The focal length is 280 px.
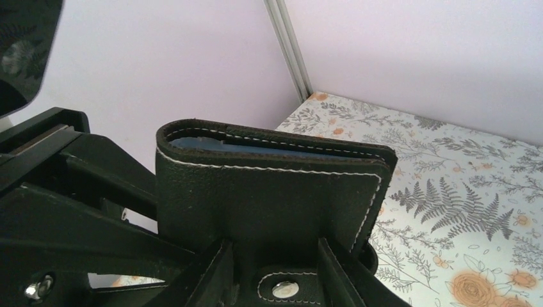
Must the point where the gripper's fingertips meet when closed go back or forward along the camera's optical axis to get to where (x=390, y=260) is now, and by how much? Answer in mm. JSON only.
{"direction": "forward", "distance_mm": 289}

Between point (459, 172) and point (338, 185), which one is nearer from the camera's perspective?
point (338, 185)

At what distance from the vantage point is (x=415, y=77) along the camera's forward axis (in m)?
0.498

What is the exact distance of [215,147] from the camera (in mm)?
89

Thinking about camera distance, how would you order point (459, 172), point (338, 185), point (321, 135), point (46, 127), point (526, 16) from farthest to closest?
point (321, 135), point (459, 172), point (526, 16), point (46, 127), point (338, 185)

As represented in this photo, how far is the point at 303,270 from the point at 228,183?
4.2 centimetres

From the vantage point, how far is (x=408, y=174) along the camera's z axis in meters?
0.466

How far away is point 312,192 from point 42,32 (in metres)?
0.100

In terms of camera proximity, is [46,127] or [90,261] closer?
[90,261]

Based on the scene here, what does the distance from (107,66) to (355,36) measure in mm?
443

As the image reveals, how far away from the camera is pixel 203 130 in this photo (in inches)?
3.54

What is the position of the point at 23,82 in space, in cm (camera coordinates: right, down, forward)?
(-8.4, -2.5, 9.2)

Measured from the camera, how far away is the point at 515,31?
1.143ft

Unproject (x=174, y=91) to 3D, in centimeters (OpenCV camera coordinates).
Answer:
(-18.9, -12.5, 52.9)

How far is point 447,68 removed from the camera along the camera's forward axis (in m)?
0.443

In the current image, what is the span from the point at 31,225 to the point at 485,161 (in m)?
0.541

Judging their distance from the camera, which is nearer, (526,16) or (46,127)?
(46,127)

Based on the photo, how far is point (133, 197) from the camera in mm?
103

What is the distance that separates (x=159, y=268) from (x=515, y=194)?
48.2cm

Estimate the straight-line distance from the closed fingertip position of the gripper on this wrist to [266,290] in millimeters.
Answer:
16

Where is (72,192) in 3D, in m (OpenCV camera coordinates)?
(-0.077, 0.014, 0.105)

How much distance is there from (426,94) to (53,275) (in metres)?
0.569

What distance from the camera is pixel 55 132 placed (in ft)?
0.363

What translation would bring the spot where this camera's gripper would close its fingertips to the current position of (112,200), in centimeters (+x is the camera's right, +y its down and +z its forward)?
(-6.4, -1.7, 1.0)

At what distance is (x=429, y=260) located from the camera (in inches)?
14.47

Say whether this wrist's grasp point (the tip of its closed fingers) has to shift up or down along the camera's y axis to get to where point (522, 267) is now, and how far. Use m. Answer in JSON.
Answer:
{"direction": "down", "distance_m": 0.101}

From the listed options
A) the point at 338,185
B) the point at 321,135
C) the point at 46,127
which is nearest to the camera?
the point at 338,185
